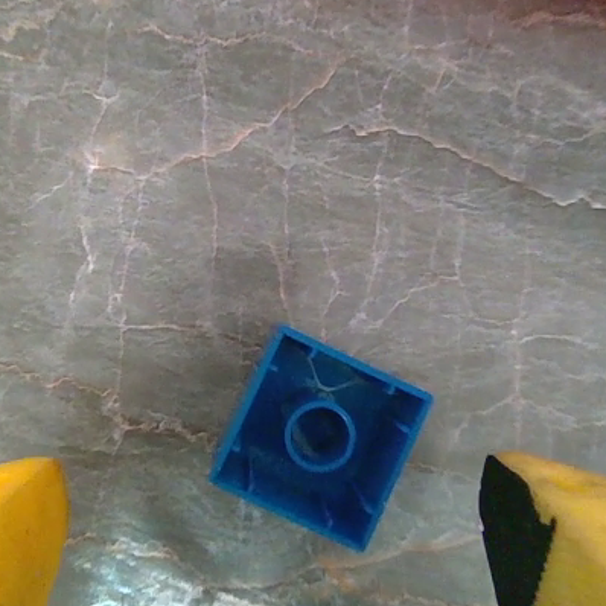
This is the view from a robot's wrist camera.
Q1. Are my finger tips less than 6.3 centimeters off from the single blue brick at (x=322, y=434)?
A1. yes

